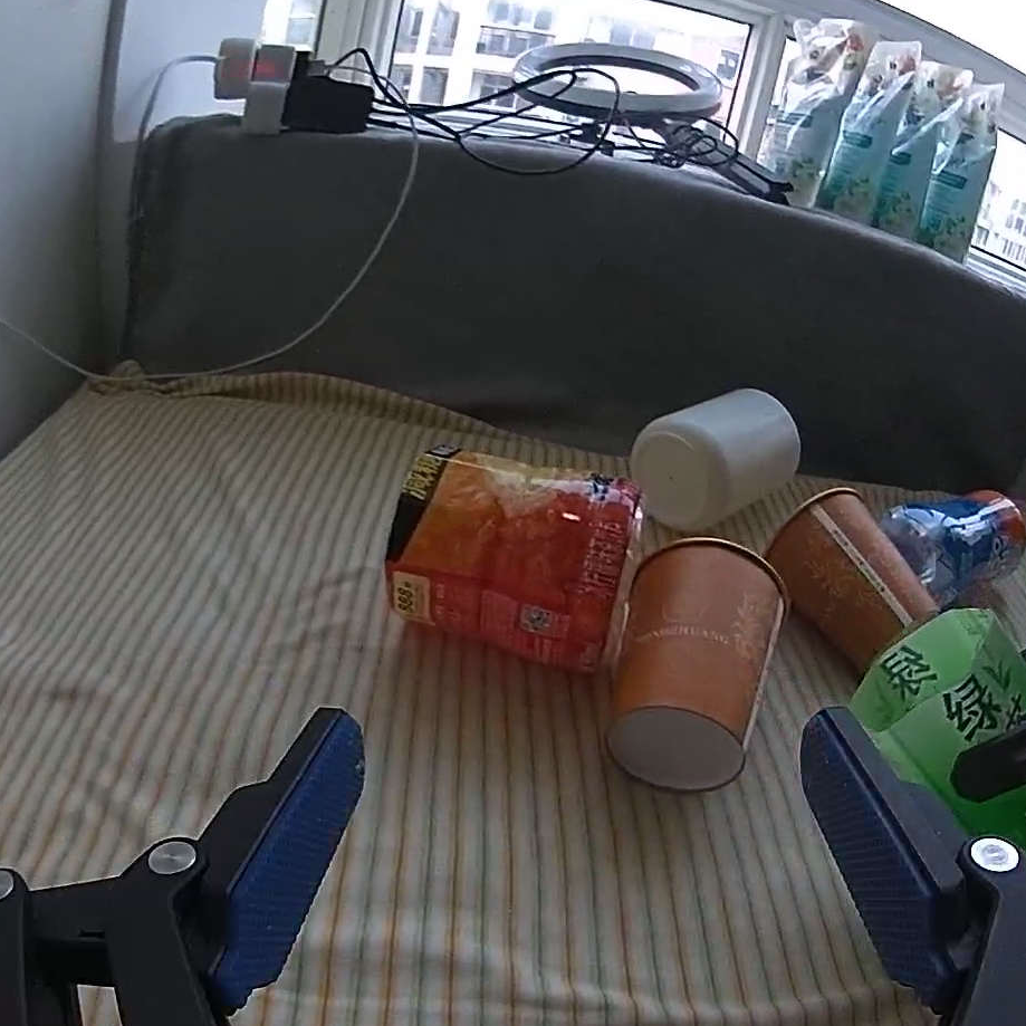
The red-orange snack pack width? I need it in inches. Answer: 3.6in
Identify the one closer to the camera: the striped cushion or the white cup. Answer: the striped cushion
Between the grey backrest and the red-orange snack pack, which is at greater depth? Answer: the grey backrest
